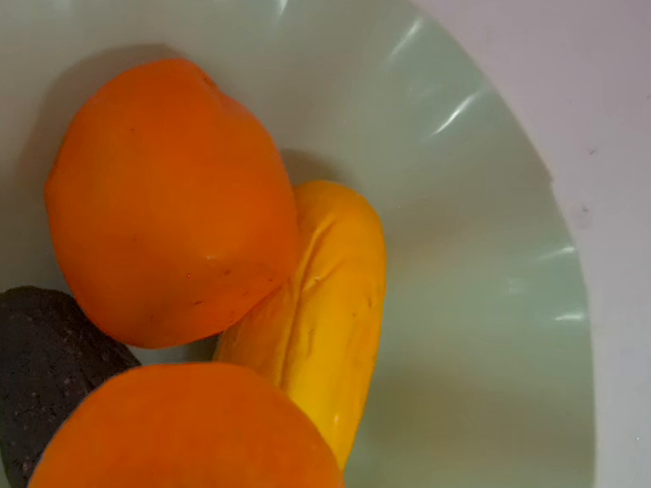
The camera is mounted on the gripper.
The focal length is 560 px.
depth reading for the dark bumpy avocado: 13.8 cm
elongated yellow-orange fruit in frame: 1
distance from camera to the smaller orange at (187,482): 7.6 cm
